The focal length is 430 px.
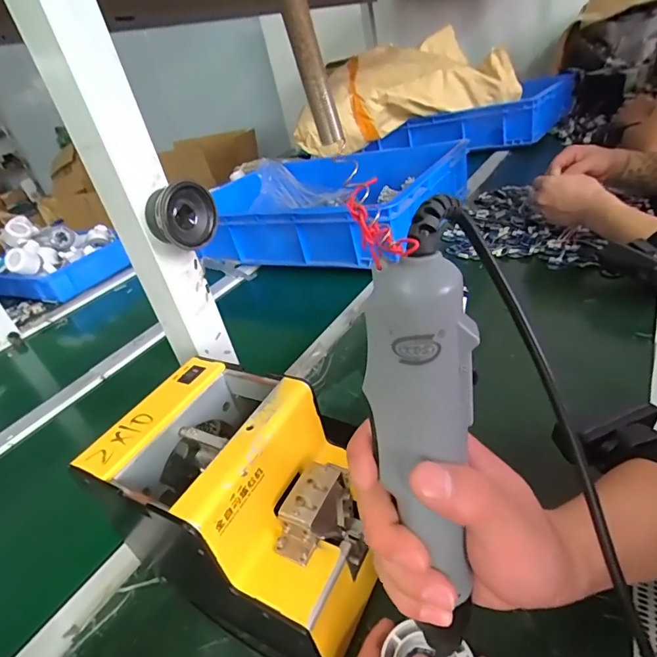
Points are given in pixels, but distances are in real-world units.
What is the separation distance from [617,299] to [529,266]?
138mm

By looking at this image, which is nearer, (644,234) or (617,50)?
(644,234)

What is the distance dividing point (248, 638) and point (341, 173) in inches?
47.54

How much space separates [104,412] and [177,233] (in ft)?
2.790

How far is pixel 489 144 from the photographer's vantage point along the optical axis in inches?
49.75

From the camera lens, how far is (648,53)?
56.92 inches

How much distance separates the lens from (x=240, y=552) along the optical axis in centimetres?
26.8

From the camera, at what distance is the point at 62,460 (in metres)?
1.010

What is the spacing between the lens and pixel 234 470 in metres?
0.260

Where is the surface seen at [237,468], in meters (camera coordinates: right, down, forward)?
(-0.055, 0.085, 0.261)

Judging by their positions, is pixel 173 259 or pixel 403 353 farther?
pixel 173 259

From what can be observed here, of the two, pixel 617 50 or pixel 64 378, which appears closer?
pixel 64 378

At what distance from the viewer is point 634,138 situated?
1083mm

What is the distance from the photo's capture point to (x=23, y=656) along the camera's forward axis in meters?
0.333

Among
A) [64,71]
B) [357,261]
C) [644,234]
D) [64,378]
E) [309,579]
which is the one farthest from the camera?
[64,378]

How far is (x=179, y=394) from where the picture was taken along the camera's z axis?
1.096 feet

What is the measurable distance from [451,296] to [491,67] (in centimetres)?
137.2

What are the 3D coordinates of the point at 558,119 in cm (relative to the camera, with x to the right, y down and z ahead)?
(71.3, -64.7, 133.0)

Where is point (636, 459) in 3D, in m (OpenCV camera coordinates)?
(0.200, 0.085, 0.278)

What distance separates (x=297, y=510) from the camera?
276mm

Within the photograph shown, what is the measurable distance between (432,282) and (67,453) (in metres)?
1.135

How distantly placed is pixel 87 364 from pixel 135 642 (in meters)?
0.950

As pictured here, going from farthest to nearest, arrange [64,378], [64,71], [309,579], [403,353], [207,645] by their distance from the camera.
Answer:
[64,378], [207,645], [64,71], [309,579], [403,353]
